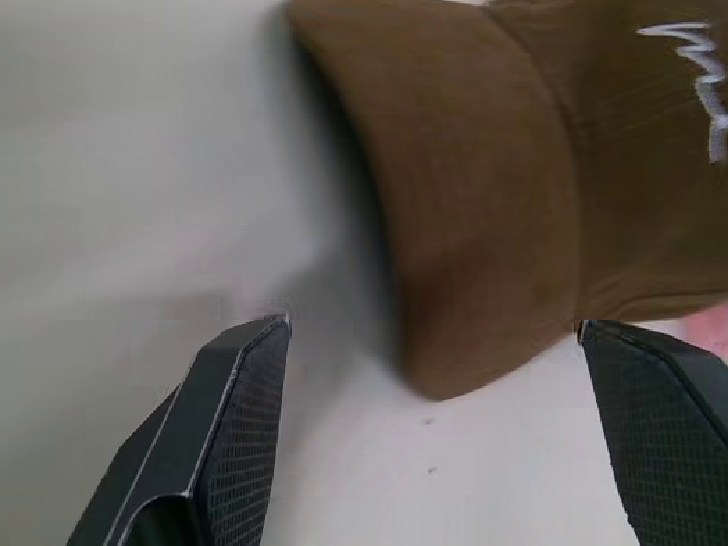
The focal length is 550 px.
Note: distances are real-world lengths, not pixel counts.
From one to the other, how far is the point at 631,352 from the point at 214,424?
61 mm

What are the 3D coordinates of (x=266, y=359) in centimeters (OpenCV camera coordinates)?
(-1.5, 1.3, 8.2)

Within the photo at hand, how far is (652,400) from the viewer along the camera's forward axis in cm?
7.5

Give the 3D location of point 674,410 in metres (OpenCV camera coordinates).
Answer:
(0.039, 0.018, 0.070)

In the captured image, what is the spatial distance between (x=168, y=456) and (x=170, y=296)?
58 mm

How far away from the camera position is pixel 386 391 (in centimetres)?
14.5

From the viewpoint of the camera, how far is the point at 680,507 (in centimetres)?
6.8

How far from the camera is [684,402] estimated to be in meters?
0.068

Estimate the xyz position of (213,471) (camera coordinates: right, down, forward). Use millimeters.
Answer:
(-17, 23, 61)

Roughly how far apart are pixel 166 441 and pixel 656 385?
0.064 meters

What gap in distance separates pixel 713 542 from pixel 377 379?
0.089 metres

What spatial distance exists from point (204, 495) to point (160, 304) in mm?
60

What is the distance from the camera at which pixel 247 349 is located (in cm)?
7.6

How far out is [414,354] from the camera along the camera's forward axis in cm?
13.7

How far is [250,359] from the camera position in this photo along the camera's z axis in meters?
0.074

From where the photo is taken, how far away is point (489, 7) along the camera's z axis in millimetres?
183

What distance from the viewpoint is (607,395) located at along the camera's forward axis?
0.295 feet

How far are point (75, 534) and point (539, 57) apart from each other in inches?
6.66
